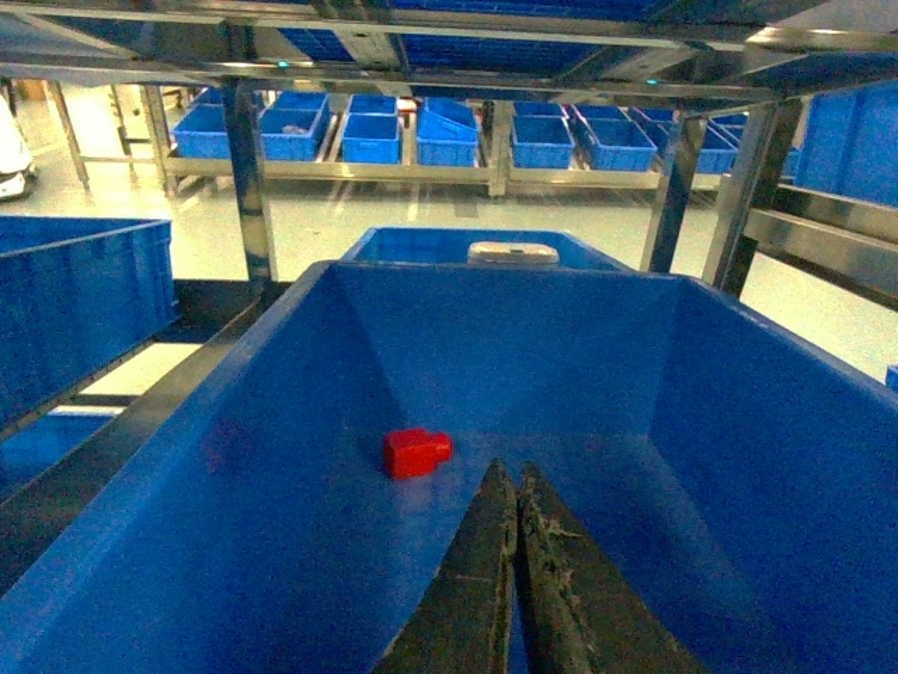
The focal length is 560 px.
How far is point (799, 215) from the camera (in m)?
0.791
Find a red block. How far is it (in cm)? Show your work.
Pixel: (416, 451)
Edge pixels: (383, 458), (453, 444)
Apparent size = √((453 - 383)² + (458 - 444)²) = 71 px
Physical size ≈ 6.3 cm
Depth = focal length · physical size / apparent size = 560 · 6.3 / 71 = 49.7 cm
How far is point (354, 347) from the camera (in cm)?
52.2
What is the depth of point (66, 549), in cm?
16.7
